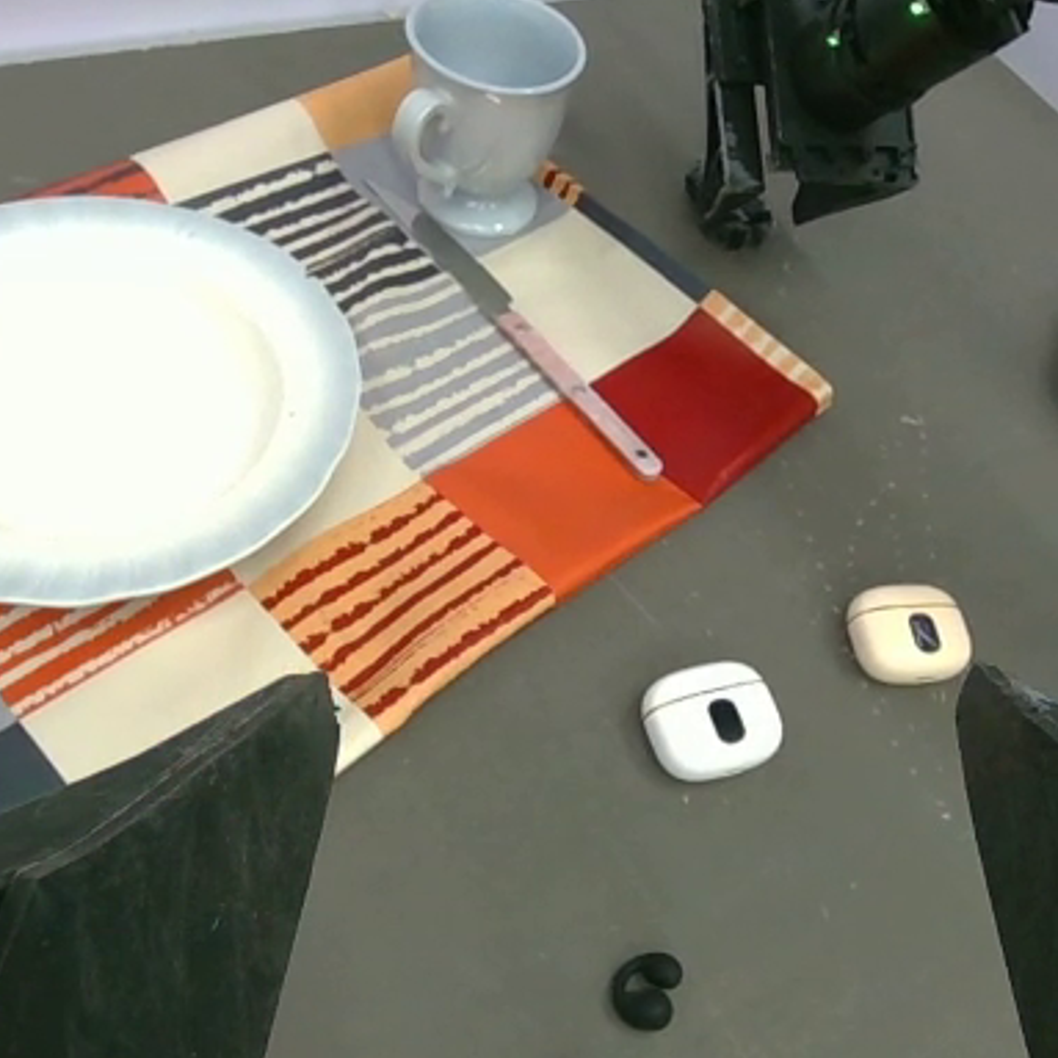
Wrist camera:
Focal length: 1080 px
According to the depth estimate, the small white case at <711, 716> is 420 millimetres from the camera.
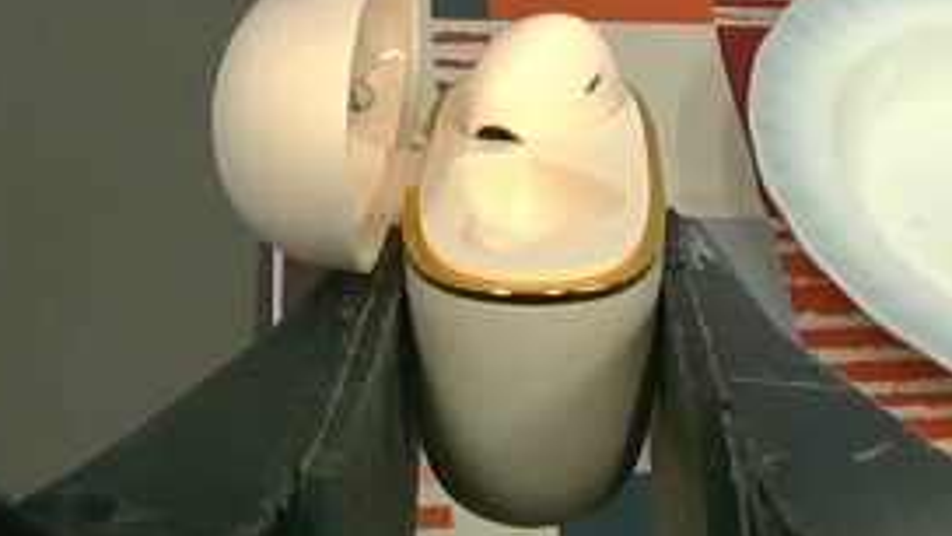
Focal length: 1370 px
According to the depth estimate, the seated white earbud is 136 millimetres from the camera.
